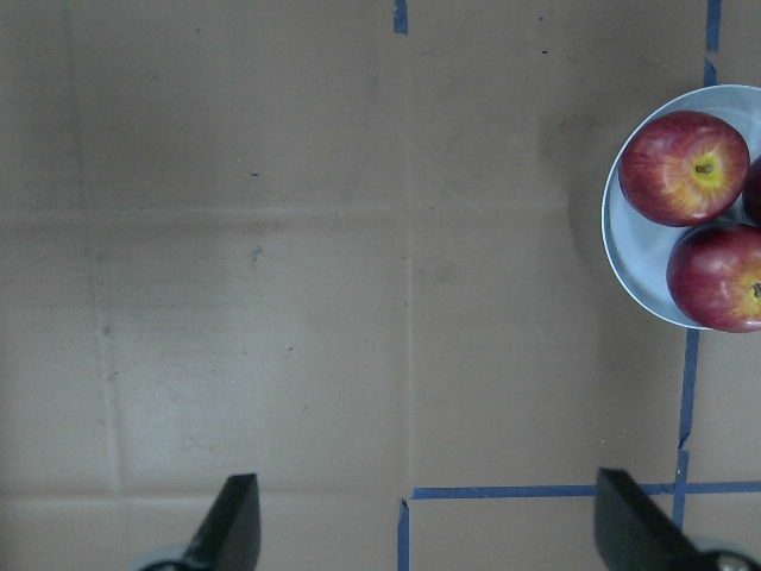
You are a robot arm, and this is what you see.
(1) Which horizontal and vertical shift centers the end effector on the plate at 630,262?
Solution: 18.1 centimetres to the right, 4.9 centimetres up
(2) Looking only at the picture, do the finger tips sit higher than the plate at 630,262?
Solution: no
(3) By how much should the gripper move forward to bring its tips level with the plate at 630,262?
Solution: 28.3 centimetres
